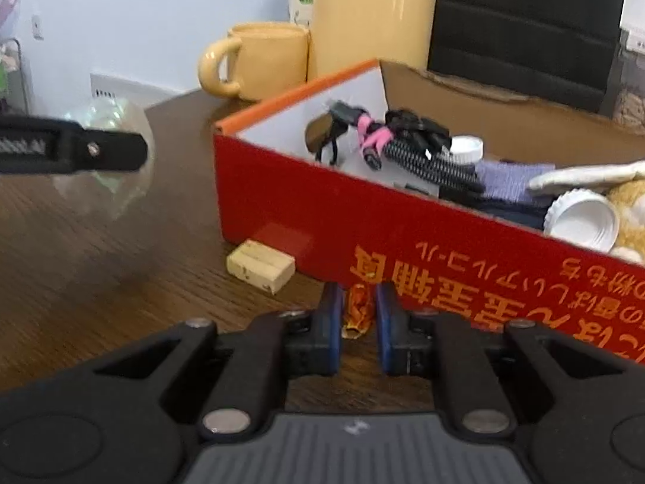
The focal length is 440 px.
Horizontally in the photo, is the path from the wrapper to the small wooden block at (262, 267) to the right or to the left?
Right
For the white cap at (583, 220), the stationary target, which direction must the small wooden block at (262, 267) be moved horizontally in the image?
Right
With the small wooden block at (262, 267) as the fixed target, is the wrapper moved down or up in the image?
Down
